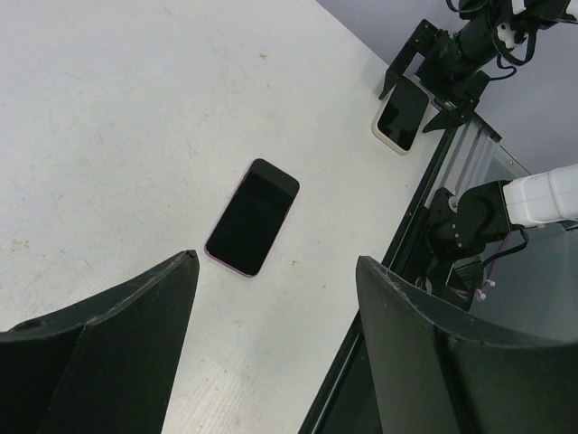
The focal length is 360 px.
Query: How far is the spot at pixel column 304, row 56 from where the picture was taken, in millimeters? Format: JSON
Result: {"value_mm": 561}
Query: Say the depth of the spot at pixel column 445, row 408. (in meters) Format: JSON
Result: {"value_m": 0.066}
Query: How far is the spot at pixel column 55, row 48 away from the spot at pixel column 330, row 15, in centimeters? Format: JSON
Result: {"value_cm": 43.3}
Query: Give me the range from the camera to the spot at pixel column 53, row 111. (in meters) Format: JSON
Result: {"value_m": 0.392}
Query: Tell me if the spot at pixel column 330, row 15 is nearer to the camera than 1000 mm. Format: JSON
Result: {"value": true}
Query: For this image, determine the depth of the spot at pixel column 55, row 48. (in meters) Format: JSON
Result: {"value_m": 0.413}
